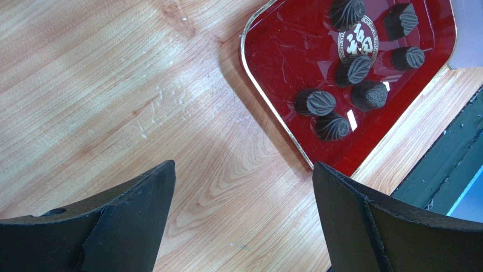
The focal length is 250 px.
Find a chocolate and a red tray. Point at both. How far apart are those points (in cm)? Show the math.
Chocolate: at (344, 15), depth: about 20.6 cm
Red tray: at (292, 51), depth: about 20.1 cm
Offset across the image: about 5.6 cm
Depth offset = 20.6 - 20.1 = 0.5 cm
Total distance = sqrt(offset across the image^2 + depth offset^2) = sqrt(5.6^2 + 0.5^2) = 5.6 cm
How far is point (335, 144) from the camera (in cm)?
23.8
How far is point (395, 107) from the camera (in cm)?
25.6
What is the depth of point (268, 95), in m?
0.197
